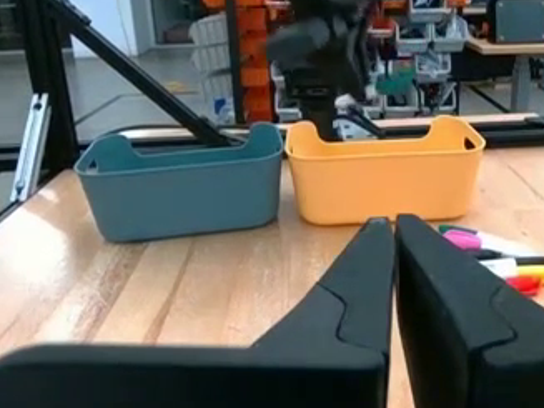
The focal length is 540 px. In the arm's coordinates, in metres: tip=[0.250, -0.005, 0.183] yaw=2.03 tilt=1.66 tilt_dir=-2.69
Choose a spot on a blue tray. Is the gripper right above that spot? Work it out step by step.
Blue tray: pixel (168, 194)
Where the gripper would land: below the image
Offset right in the image ≈ -0.176 m
Offset up in the image ≈ 0.384 m
Image right, in the arm's axes = (cos(yaw), sin(yaw)) = (cos(2.03), sin(2.03)) = (-0.443, 0.896)
Image up, in the arm's axes = (-sin(yaw), cos(yaw)) = (-0.896, -0.443)
Move = offset right × image right + offset up × image up = -0.176 × (-0.443, 0.896) + 0.384 × (-0.896, -0.443) = (-0.266, -0.328) m
New position = tip + move = (0.250, -0.005) + (-0.266, -0.328) = (-0.016, -0.333) m
Distance to move = √((-0.266)² + (-0.328)²) = 0.422 m
Lined up (within 0.02 m)? 0.422 ≥ 0.02, so no
